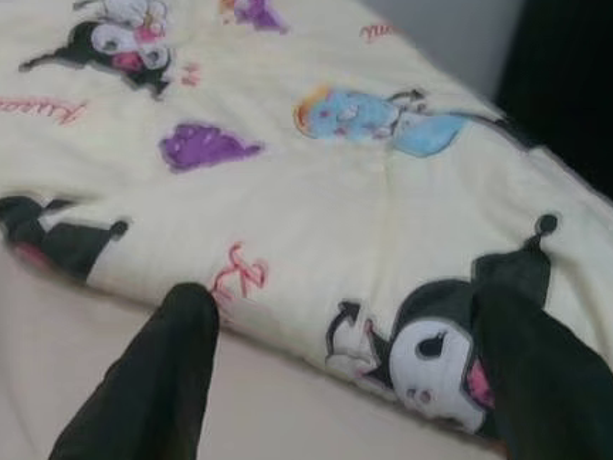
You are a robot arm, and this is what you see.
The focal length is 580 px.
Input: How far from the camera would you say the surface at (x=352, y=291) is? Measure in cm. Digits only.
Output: 46.9
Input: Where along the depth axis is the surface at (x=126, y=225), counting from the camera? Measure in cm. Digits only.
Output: 51.5
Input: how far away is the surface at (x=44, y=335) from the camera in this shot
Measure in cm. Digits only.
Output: 53.0
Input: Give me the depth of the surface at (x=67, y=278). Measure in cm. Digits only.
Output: 57.8
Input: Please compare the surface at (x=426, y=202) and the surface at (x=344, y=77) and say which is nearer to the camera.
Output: surface at (x=426, y=202)
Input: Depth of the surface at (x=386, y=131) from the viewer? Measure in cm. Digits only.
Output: 73.3
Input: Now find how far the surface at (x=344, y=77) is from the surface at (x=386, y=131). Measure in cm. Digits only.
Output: 13.3
